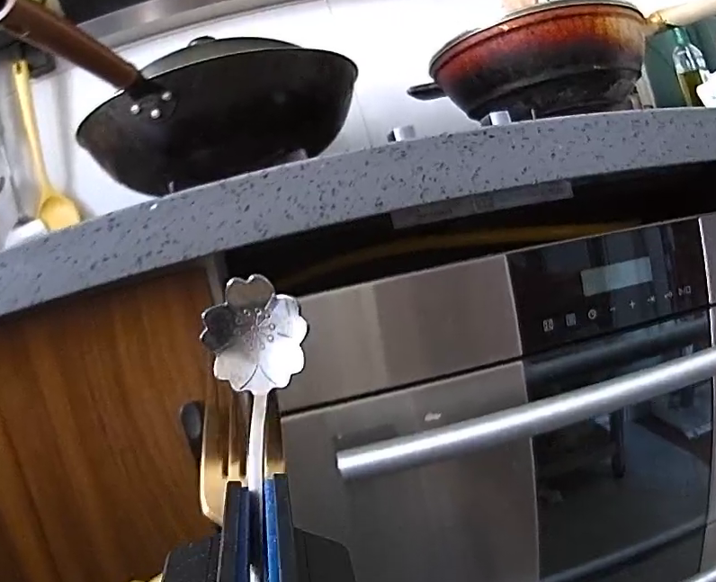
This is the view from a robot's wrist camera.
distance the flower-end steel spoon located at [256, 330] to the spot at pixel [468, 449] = 24 centimeters
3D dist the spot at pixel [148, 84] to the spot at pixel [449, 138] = 31 centimeters
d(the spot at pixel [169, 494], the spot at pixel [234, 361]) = 28 centimeters
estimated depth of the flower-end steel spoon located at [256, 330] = 14 centimeters
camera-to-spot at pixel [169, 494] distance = 36 centimeters
